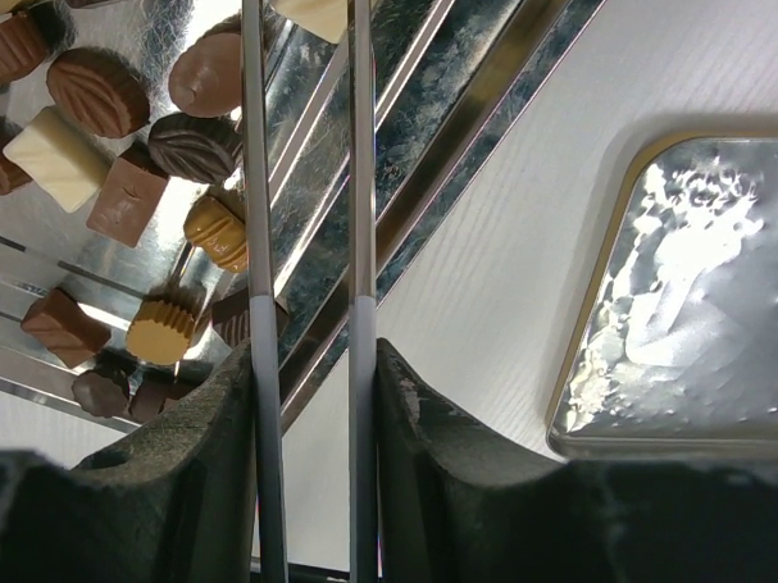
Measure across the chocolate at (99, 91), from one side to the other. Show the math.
True span ≈ 2.8 cm
Opposite edges: (73, 118), (127, 64)
Apparent span = √((127 − 73)² + (118 − 64)²) = 76 px
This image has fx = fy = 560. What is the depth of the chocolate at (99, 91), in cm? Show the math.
Distance from the camera = focal length × true span ÷ apparent span = 560 × 2.8 ÷ 76 = 20.6 cm
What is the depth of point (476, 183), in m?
0.224
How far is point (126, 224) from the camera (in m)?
0.221
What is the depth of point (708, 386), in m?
0.280
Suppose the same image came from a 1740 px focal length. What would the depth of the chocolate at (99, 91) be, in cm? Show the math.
Distance from the camera = focal length × true span ÷ apparent span = 1740 × 2.8 ÷ 76 = 64.1 cm
